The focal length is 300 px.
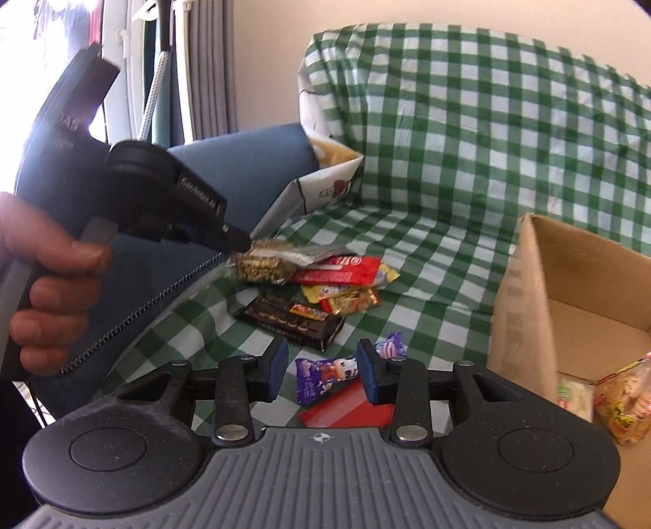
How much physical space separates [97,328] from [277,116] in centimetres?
86.2

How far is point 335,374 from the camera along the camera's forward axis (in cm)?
24.4

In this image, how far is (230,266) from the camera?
0.386 metres

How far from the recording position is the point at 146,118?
1.908 ft

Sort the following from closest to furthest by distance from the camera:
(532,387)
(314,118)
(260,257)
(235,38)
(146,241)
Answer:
(532,387) < (146,241) < (260,257) < (314,118) < (235,38)

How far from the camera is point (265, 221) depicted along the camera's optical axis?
0.447m

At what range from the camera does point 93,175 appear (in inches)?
4.33

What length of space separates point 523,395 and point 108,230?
0.201 m

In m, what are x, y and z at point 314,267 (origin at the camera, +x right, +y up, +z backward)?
(-0.010, 0.006, -0.380)

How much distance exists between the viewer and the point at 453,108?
465 mm

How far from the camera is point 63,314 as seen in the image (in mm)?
111

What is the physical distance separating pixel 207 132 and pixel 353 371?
0.890 m

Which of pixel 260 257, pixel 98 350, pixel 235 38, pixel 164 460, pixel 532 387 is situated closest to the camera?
pixel 164 460

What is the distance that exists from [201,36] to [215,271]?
0.806 meters

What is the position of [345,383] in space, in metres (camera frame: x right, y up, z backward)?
(0.020, -0.096, -0.252)

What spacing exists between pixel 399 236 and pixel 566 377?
1.163ft

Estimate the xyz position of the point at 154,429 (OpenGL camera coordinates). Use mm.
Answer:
(-36, -34, -53)

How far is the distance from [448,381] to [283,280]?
0.293 meters

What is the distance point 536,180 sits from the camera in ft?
1.414

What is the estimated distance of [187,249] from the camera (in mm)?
331

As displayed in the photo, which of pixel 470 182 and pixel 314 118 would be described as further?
pixel 314 118

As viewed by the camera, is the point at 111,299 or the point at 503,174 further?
the point at 503,174

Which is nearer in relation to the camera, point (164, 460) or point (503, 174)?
point (164, 460)
